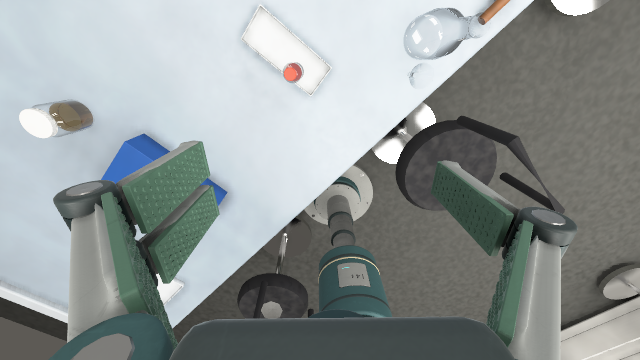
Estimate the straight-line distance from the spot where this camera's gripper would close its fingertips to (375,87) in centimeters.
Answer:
62.7

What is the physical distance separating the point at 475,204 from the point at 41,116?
954mm

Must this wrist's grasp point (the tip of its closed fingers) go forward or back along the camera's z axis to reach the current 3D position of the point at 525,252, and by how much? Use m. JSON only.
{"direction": "back", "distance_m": 0.088}

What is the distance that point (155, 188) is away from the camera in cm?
11.8

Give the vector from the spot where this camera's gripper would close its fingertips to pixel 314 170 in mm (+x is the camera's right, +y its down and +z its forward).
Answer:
(-21, -33, 657)

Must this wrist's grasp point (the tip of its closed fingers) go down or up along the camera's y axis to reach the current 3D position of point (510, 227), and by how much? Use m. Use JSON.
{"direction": "down", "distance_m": 0.025}

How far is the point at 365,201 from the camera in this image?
184.1 centimetres

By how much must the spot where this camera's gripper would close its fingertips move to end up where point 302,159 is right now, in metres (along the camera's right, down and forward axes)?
(-0.062, -0.070, 0.638)

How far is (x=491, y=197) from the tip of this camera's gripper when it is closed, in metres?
0.10

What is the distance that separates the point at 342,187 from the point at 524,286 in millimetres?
1581

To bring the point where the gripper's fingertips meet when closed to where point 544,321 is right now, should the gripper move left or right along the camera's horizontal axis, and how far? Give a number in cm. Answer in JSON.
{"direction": "right", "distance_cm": 6.5}

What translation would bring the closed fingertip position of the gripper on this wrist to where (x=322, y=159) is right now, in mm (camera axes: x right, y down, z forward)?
(7, -70, 639)

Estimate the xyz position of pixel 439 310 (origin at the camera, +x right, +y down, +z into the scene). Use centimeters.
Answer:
(127.8, 139.5, 252.6)

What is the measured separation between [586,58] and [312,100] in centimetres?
188.1

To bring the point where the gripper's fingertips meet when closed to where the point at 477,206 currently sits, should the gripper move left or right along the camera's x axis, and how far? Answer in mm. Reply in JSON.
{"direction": "right", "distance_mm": 84}

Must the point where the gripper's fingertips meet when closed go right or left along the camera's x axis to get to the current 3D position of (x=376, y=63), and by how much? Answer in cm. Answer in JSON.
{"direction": "right", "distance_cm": 16.1}

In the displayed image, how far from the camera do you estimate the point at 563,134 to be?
5.473ft

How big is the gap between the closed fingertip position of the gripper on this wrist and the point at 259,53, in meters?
0.62

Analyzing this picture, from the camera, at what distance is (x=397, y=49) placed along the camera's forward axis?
0.67 metres

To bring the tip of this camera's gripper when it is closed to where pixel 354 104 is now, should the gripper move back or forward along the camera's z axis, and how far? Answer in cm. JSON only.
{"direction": "forward", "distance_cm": 55.8}
